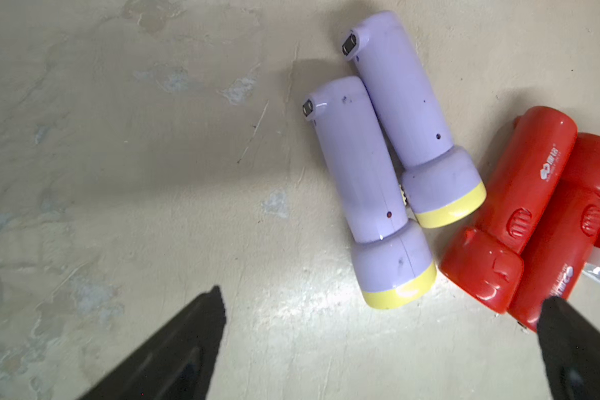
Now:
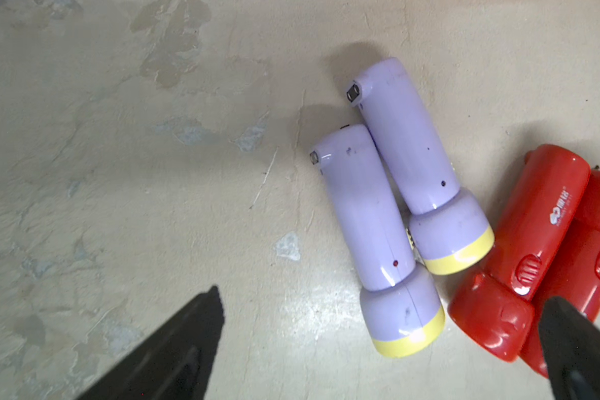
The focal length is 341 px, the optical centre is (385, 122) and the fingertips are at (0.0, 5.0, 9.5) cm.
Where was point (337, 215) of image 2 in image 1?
[330, 168]
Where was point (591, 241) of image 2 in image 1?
[577, 199]
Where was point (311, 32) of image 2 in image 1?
out of view
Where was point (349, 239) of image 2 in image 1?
[342, 190]
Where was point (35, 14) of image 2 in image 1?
out of view
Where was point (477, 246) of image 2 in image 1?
[470, 199]
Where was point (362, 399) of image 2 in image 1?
[350, 361]
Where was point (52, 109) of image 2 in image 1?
[20, 48]
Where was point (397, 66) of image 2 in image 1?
[394, 19]
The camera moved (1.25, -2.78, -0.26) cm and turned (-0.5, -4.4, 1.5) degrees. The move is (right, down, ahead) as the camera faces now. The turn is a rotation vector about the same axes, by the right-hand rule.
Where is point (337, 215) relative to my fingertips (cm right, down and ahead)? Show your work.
In image 1: (330, 168)
Lens distortion: small
Without the rotation = (330, 168) rotated by (0.5, 4.4, -1.5) degrees = (358, 166)
Parallax in y = 166 - 215 = -49 px
Pixels from centre = 166 - 122 = 44 px
Depth = (focal length * move down - pixels from centre * move ahead) / parallax = (341 * (-2.78) - 44 * (-0.26)) / (-49) = (-947.98 - (-11.44)) / (-49) = -936.54 / (-49) = 19.1 cm
Right of the camera ~ -2.6 cm
Down from the camera ~ 4.8 cm
Offset = (right, down, depth) - fingertips = (-2.6, 4.8, 19.1) - (0.0, 5.0, 9.5) = (-2.6, -0.2, 9.6) cm
Would closing now pinch that exact spot? no
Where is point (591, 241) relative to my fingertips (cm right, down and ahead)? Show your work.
In image 1: (577, 199)
Lens distortion: small
Without the rotation = (577, 199) rotated by (0.5, 4.4, -1.5) degrees = (615, 194)
Parallax in y = 194 - 241 = -47 px
Pixels from centre = 194 - 122 = 72 px
Depth = (focal length * move down - pixels from centre * move ahead) / parallax = (341 * (-2.78) - 72 * (-0.26)) / (-47) = (-947.98 - (-18.72)) / (-47) = -929.26 / (-47) = 19.8 cm
Right of the camera ~ 12.0 cm
Down from the camera ~ 6.5 cm
Offset = (right, down, depth) - fingertips = (12.0, 6.5, 19.8) - (0.0, 5.0, 9.5) = (12.0, 1.5, 10.3) cm
Would closing now pinch that exact spot? no
